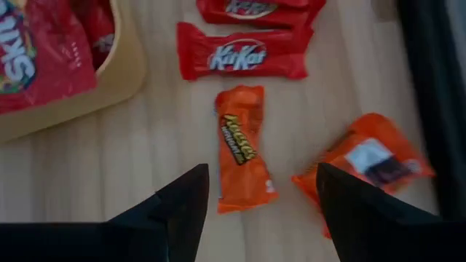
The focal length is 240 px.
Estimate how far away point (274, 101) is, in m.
0.169
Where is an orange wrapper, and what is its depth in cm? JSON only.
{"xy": [248, 190], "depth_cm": 14.8}
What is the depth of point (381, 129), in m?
0.150
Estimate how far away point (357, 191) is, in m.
0.074
